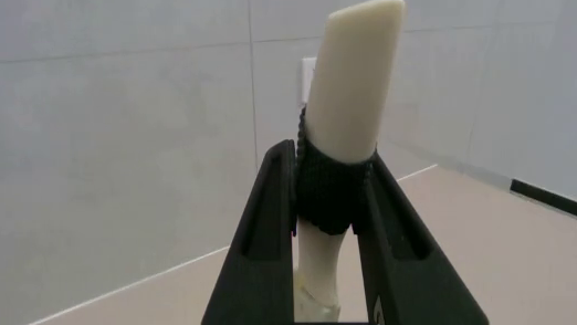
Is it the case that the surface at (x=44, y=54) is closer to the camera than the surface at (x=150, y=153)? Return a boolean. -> True
